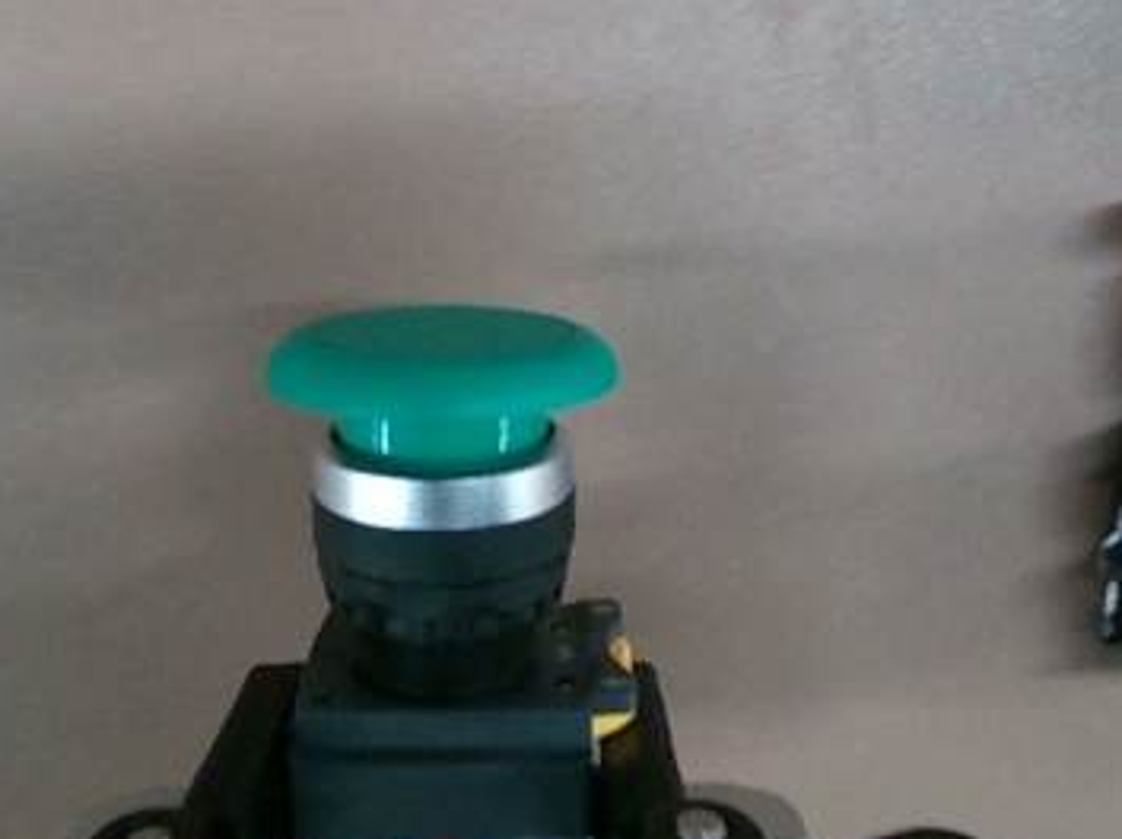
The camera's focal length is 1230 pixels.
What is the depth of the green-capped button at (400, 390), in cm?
12.9
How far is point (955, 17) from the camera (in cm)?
19.1
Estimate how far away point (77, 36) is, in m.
0.187
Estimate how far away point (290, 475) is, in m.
0.198
